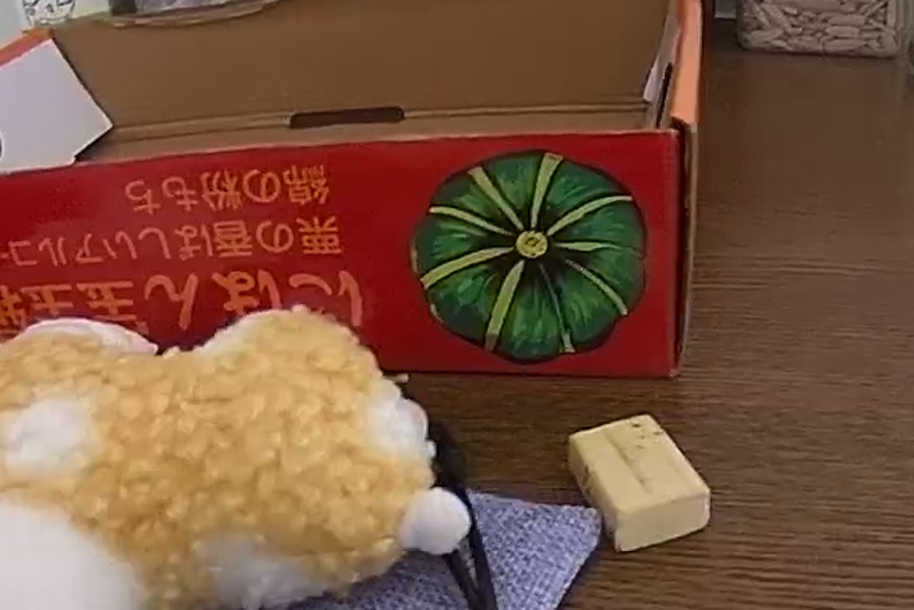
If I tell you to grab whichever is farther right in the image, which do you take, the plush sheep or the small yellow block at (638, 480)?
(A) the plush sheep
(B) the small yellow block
(B) the small yellow block

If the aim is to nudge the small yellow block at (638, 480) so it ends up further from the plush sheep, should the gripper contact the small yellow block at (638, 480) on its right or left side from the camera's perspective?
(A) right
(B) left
(B) left

